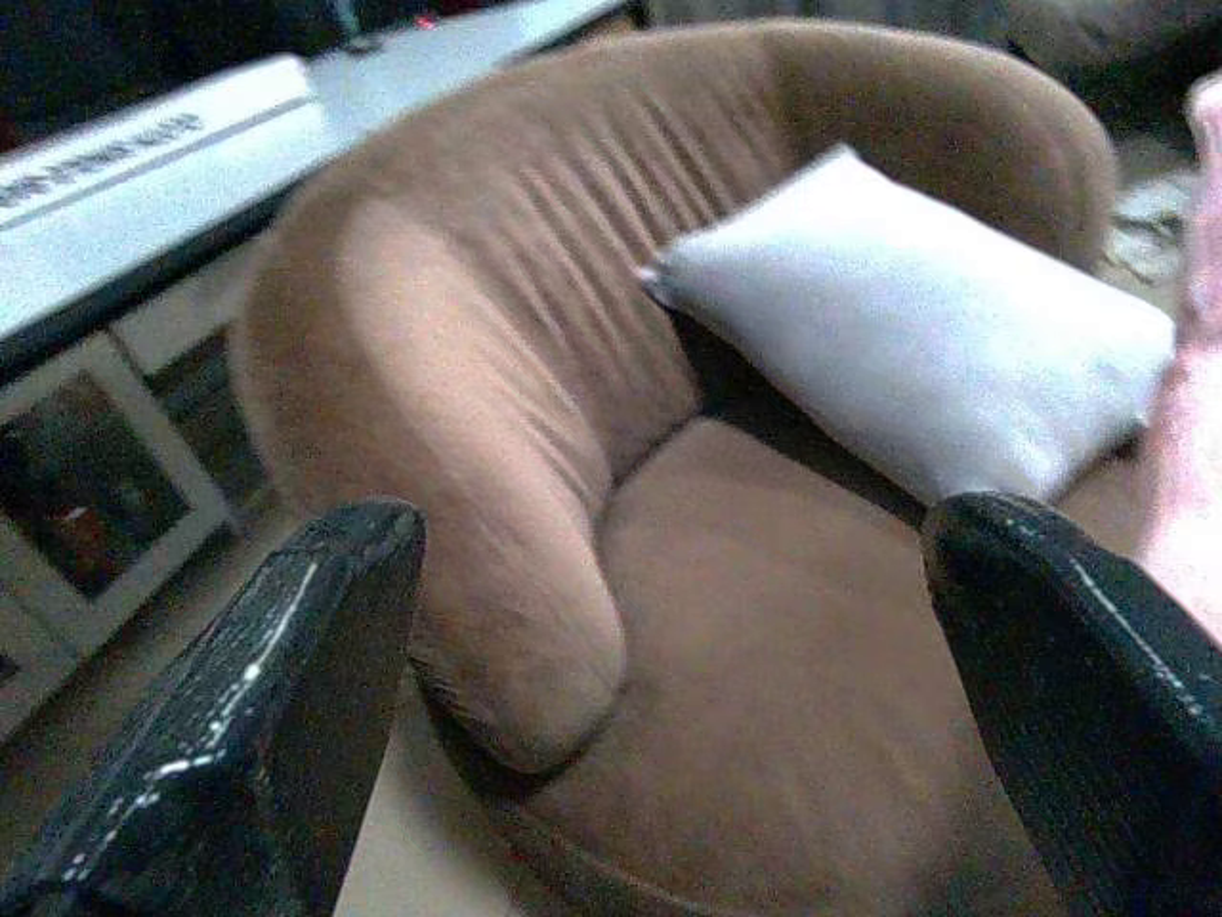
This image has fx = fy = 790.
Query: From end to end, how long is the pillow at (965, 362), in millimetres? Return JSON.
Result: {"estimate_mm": 391}
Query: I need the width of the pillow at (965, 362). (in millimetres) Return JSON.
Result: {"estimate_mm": 223}
